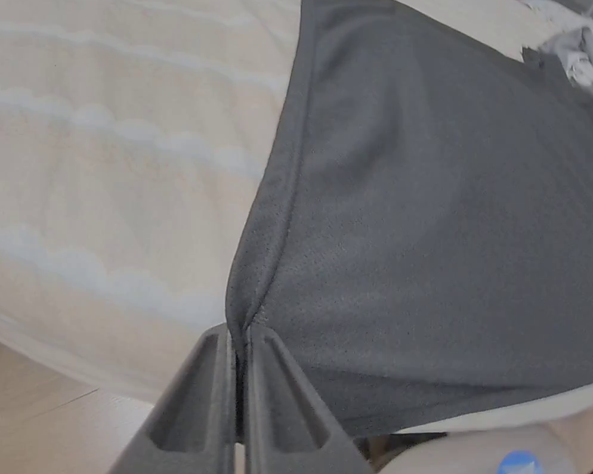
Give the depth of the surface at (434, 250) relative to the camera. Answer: about 6.2 in
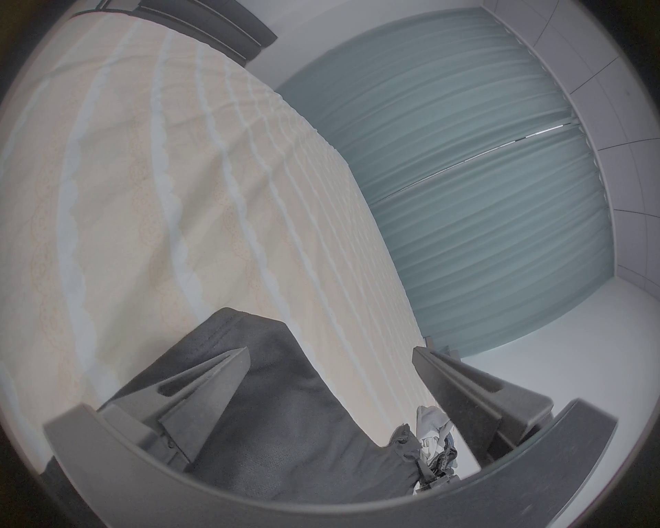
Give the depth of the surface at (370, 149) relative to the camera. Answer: about 52.8 in
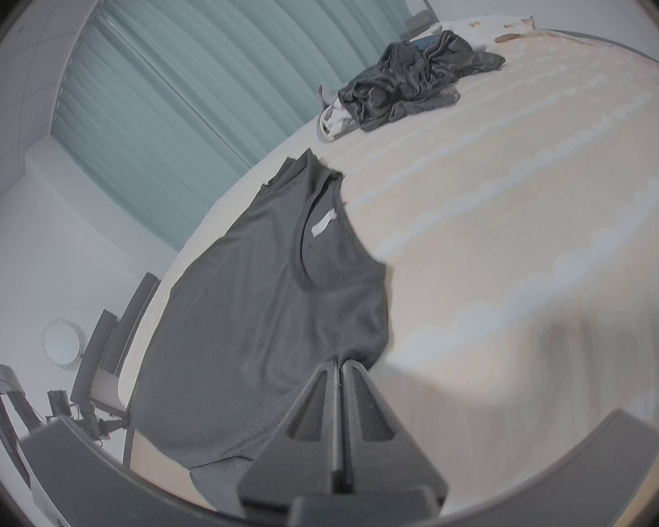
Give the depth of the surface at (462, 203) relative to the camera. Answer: about 4.7 in
